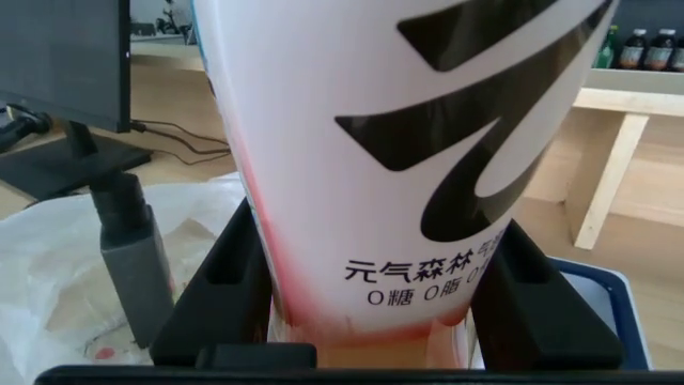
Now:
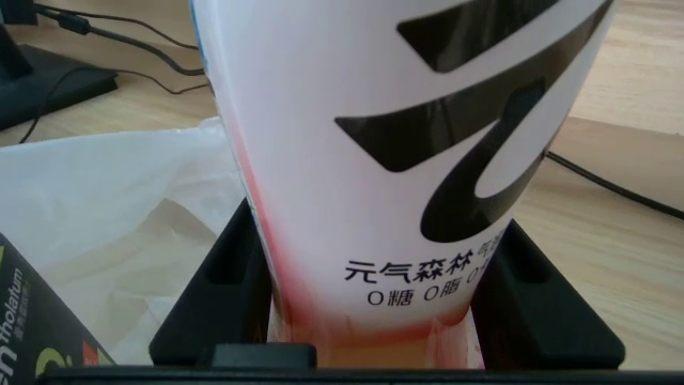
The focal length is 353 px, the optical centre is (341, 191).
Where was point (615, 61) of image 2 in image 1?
hidden
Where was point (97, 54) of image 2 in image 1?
[137, 138]
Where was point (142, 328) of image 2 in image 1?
[173, 272]
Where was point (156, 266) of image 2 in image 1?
[179, 249]
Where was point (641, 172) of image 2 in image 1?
hidden
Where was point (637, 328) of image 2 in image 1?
hidden
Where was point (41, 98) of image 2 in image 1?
[106, 167]
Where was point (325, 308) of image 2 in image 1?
moved
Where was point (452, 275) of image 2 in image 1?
on the gripper
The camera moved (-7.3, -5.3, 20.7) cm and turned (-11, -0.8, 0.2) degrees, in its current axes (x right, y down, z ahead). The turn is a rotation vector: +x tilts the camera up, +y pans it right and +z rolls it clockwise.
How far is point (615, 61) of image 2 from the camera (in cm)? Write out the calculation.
In image 1: hidden, so can't triangulate
Depth ≈ 29.6 cm
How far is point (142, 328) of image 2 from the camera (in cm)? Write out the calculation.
In image 1: (173, 272)
Lens distortion: small
Without the rotation = (173, 272) rotated by (11, 0.8, -0.2) degrees = (183, 203)
Shift in y = 203 − 328 = -125 px
Pixels from centre = 203 − 191 = 12 px
Depth = (focal length × move down − pixels from centre × move ahead) ÷ shift = (353 × (-5.3) − 12 × 20.7) ÷ (-125) = (-1870.9 − 248.4) ÷ (-125) = -2119.3 ÷ (-125) = 17.0 cm
